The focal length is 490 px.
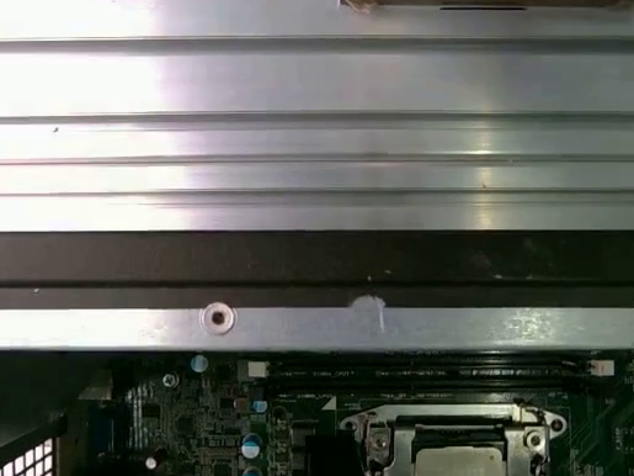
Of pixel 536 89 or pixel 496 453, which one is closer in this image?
pixel 496 453

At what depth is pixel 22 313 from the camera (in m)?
0.073

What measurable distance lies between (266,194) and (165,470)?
142 mm

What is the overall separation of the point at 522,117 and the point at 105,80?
218 mm

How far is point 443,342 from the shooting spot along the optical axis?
0.244 feet

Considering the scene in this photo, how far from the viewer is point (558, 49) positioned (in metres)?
0.262

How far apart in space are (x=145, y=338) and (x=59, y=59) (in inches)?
9.25

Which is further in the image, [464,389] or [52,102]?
[52,102]

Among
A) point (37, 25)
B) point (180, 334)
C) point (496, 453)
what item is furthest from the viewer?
point (37, 25)

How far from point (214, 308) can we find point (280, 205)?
18.7cm

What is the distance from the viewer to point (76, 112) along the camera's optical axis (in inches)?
9.95

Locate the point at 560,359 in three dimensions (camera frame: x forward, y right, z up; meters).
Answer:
(0.220, 0.110, -0.055)

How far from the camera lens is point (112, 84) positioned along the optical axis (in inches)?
9.97

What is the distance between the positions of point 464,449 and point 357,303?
16.9 cm

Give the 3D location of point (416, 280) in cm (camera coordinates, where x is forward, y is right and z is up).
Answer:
(7.4, 1.5, -0.6)

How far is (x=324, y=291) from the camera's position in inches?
2.93

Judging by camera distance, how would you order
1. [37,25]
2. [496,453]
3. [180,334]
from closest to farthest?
[180,334] < [496,453] < [37,25]

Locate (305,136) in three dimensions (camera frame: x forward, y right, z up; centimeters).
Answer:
(25.8, -0.6, 5.3)

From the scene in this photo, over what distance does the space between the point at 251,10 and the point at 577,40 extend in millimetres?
170

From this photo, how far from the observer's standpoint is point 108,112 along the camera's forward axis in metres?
0.253

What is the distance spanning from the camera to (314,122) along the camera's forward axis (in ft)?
0.843

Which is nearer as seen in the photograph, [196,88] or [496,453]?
[496,453]

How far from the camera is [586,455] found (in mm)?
219
